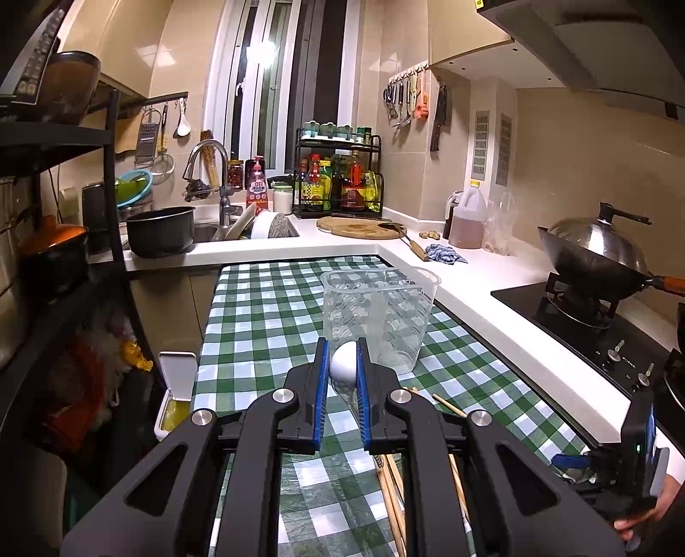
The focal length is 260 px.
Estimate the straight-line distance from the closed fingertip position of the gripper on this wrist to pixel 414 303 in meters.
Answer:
0.219

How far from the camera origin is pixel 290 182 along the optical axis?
48.45 inches

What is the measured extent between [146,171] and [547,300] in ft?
5.077

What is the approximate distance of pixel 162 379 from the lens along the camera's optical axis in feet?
2.382

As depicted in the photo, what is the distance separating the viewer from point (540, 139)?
68.9 centimetres

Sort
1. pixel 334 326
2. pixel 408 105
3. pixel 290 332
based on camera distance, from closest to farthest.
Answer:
pixel 334 326, pixel 290 332, pixel 408 105

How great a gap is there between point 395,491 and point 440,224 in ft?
3.185

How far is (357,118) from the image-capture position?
1.187m

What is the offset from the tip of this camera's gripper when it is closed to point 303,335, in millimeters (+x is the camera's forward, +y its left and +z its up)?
(317, 70, -64)

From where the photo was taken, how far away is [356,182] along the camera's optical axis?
1141 mm

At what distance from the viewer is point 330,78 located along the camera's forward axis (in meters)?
1.109

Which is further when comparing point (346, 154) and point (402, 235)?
point (346, 154)

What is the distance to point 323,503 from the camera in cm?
18.5

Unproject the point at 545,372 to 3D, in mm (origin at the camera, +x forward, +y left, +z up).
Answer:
(295, -307, -143)

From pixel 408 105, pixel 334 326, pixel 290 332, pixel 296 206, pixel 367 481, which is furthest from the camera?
pixel 296 206

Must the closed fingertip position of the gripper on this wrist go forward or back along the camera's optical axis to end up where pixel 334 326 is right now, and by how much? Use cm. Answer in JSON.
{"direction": "forward", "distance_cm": 18.0}

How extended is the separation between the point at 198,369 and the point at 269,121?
1243mm

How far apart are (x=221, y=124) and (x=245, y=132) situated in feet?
0.480

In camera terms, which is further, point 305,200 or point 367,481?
point 305,200

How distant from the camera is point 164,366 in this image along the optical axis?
719 mm

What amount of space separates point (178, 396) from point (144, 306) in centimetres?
35.7

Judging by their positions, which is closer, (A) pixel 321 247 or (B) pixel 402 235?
(A) pixel 321 247

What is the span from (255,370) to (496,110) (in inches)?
44.13

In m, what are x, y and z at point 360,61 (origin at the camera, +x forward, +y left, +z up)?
(1.049, -0.088, 1.151)

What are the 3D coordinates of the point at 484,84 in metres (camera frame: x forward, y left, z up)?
(0.727, -0.563, 0.777)

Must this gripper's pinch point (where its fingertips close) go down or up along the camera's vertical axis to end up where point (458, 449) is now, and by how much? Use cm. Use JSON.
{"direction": "down", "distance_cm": 1.9}

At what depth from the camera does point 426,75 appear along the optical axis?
0.752 meters
